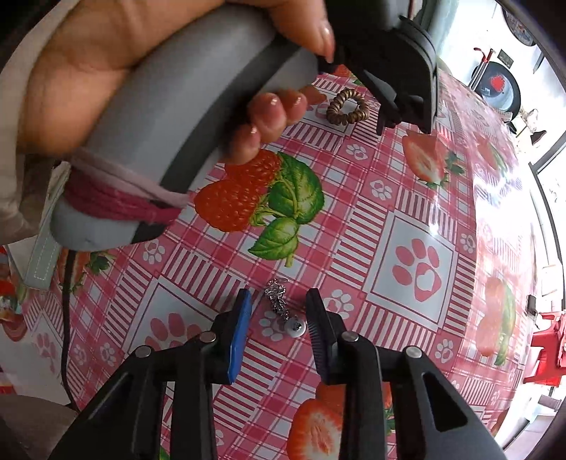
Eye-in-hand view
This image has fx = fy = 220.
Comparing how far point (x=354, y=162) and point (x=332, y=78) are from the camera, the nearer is point (x=354, y=162).
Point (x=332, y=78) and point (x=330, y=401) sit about thirty-four centimetres from each other.
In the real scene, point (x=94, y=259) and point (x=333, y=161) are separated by twenty-three centimetres, point to point.
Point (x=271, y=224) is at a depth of fifteen centimetres.
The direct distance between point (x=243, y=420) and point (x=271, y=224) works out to fourteen centimetres.
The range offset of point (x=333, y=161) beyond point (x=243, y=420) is six centimetres.
